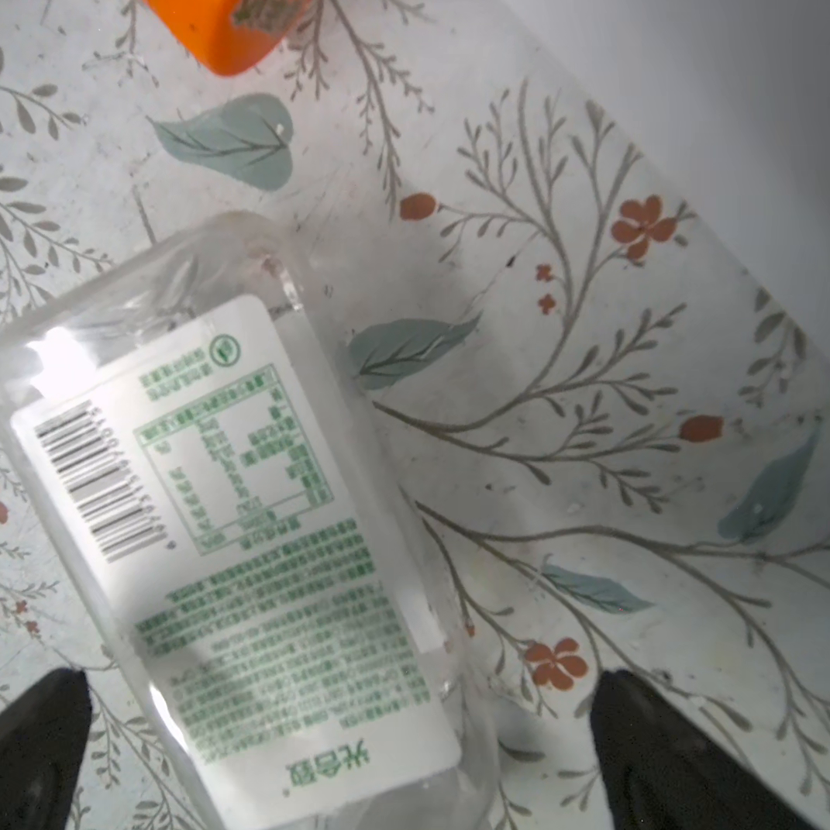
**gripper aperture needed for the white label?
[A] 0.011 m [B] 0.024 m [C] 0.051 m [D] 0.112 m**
C

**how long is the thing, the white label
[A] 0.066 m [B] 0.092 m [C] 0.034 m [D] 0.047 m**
B

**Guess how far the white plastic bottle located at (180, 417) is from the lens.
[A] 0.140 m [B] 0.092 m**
B

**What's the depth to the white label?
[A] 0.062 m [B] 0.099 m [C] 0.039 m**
B

